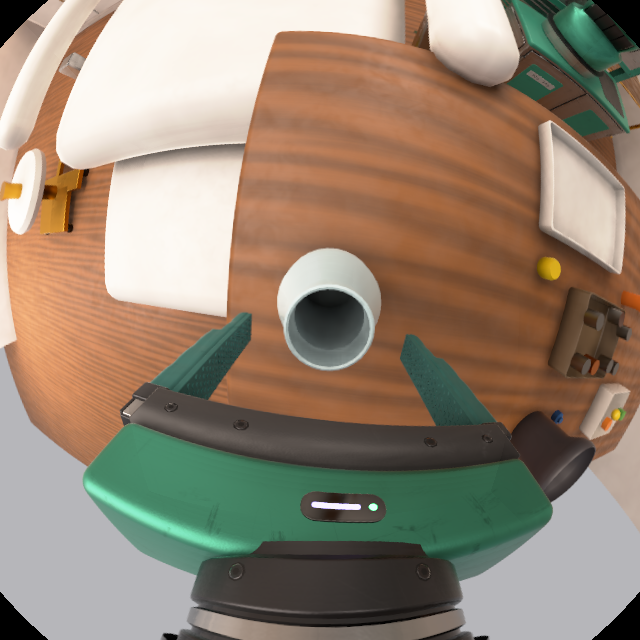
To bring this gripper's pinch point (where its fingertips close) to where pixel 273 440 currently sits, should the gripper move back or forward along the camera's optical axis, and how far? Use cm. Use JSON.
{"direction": "back", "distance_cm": 14.4}

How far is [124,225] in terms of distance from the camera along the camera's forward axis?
20.91 inches

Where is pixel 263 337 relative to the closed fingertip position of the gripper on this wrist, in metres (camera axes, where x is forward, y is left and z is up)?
(0.098, 0.076, -0.007)

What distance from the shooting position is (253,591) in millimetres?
22

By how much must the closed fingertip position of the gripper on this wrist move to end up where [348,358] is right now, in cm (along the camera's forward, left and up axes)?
(-9.0, -0.7, -0.4)

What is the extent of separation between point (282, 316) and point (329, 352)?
3.8 cm

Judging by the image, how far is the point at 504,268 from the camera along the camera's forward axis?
0.878ft

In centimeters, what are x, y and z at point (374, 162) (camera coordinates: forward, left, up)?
(24.2, -6.1, 17.7)

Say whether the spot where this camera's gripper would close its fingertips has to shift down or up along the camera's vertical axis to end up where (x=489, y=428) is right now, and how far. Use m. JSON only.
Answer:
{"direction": "down", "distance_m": 0.026}

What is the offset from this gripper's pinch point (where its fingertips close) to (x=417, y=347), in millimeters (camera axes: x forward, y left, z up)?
(-30, -65, -6)

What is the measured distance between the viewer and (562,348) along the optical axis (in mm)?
271

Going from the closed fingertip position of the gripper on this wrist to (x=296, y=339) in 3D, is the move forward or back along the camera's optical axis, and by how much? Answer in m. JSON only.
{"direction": "back", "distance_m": 0.085}

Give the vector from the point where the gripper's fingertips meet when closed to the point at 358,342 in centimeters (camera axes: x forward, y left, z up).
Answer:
(-8.4, -1.2, 0.3)

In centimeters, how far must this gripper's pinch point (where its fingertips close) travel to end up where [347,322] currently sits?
2.3

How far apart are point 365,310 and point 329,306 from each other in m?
0.176

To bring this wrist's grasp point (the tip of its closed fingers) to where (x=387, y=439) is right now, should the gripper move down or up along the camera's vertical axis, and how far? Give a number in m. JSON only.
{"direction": "down", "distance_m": 0.022}

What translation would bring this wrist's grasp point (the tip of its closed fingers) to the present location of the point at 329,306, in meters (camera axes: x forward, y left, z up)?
(0.080, -0.004, 0.030)

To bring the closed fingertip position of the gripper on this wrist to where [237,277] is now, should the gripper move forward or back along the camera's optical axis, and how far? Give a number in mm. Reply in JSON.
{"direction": "forward", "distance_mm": 78}

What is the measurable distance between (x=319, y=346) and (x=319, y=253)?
63mm

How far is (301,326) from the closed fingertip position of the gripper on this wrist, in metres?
0.026
